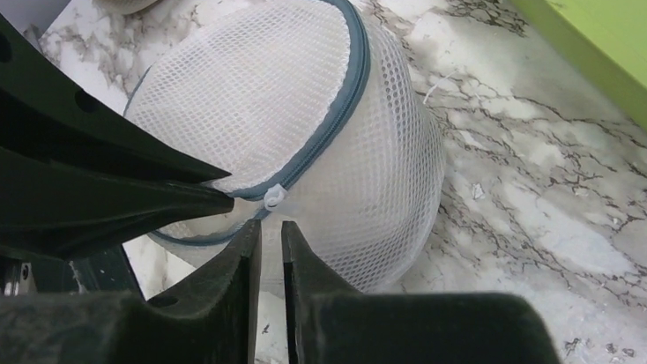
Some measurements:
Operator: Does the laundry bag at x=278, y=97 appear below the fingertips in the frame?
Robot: No.
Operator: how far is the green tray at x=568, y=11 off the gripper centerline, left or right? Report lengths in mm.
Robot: Right 143 millimetres.
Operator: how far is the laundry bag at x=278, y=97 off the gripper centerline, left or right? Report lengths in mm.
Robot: Right 3 millimetres.
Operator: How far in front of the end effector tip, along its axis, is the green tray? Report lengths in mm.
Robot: ~94 millimetres.
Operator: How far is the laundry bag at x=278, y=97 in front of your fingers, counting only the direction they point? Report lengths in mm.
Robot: ~73 millimetres.
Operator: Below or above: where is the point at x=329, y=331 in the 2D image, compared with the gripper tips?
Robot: Below.
